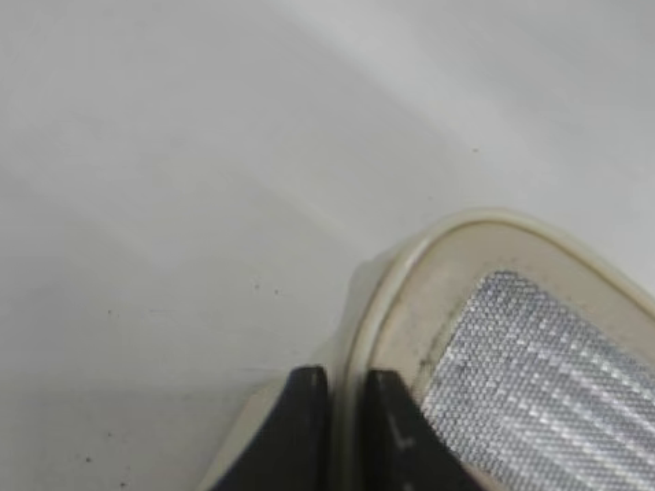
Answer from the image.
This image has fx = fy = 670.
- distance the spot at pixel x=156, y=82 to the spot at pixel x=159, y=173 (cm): 4.3
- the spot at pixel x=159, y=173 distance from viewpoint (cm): 27.9
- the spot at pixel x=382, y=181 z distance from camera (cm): 31.1
